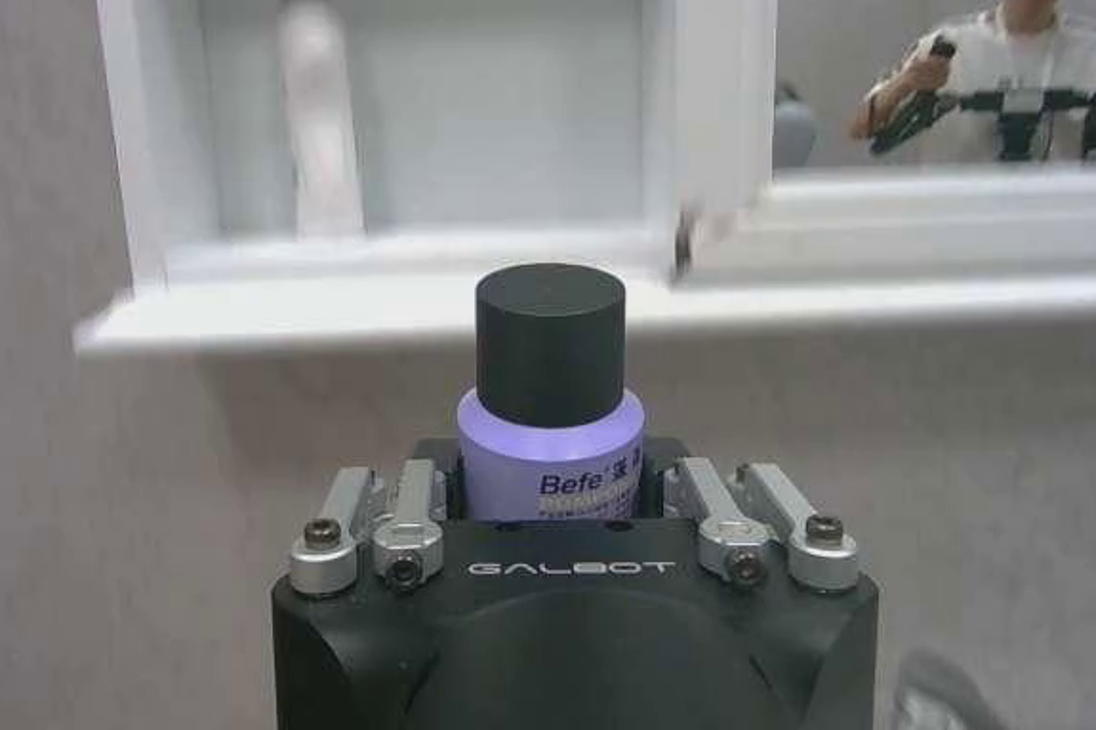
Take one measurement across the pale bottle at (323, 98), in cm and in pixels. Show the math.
Physical size ≈ 3.5 cm
Edges: (285, 103), (349, 96)
Apparent size = sqrt((349 - 285)^2 + (103 - 96)^2) = 64 px
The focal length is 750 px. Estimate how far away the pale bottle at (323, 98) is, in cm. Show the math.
Distance = focal length * physical size / apparent size = 750 * 3.5 / 64 = 41.0 cm
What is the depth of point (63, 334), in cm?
49.2
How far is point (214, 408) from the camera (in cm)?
50.4
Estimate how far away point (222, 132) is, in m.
0.457
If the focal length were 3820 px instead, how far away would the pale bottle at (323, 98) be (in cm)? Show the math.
Distance = focal length * physical size / apparent size = 3820 * 3.5 / 64 = 208.9 cm
